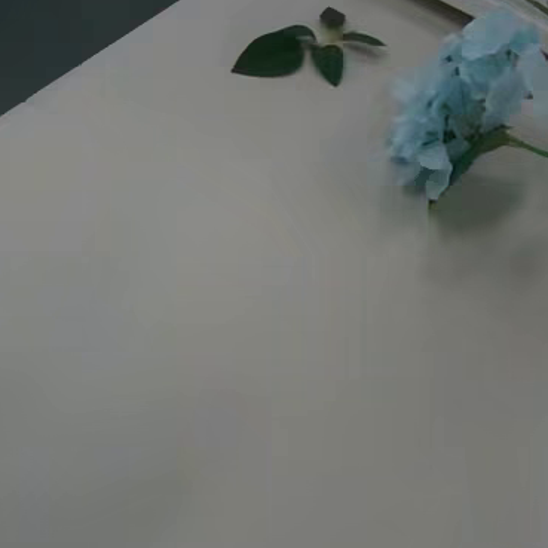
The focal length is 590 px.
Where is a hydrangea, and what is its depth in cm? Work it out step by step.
Position in the image: (475, 86)
Endpoints: (391, 155), (539, 48)
Size in the image = √((539 - 391)² + (155 - 48)²) = 183 px
Actual size ≈ 13.9 cm
Depth = focal length · actual size / size in the image = 590 · 13.9 / 183 = 44.8 cm
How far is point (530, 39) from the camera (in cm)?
45.1
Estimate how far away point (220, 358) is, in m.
0.382
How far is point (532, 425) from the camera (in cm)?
39.8
